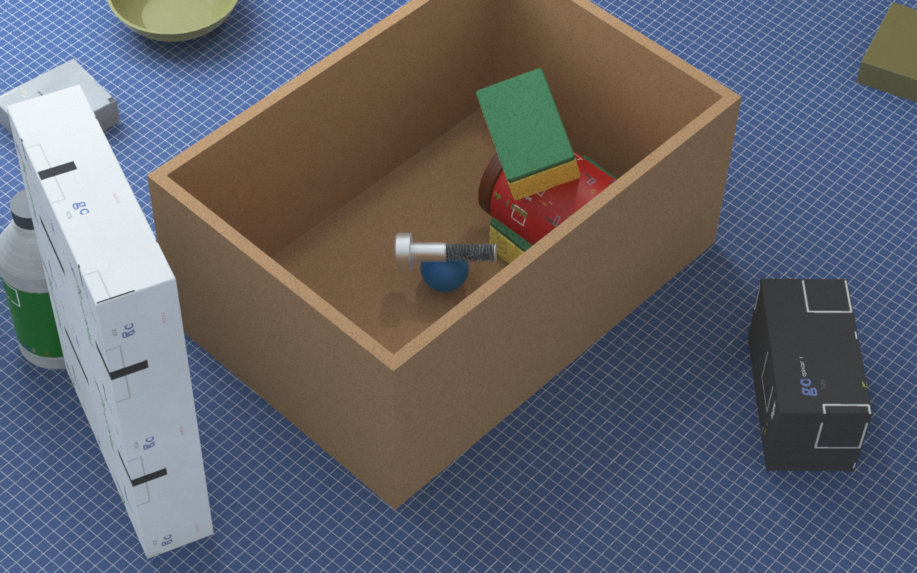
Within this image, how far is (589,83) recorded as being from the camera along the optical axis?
157.5cm

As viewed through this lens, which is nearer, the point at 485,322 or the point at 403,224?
the point at 485,322

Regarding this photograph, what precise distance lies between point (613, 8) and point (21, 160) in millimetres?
685

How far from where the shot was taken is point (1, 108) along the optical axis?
64.57 inches

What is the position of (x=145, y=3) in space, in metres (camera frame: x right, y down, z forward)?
(-0.294, -0.266, 1.766)

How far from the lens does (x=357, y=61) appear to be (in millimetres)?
1500

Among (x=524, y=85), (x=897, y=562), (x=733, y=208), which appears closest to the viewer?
(x=897, y=562)

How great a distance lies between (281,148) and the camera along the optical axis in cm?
148.7

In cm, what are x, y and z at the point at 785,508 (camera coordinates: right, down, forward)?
(24.6, 16.8, 141.7)

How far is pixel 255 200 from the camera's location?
1501 millimetres

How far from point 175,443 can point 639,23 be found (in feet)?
2.282

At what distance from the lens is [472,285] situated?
5.087 feet

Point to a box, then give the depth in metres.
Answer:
(114,317), 1.172 metres

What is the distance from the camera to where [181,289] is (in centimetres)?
147.0

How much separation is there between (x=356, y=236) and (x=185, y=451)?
0.336 metres

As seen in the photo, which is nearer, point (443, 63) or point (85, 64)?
point (443, 63)

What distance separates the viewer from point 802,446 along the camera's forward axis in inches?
55.68

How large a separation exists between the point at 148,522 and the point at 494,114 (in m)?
0.424

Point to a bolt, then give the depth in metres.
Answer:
(438, 252), 1.504 metres
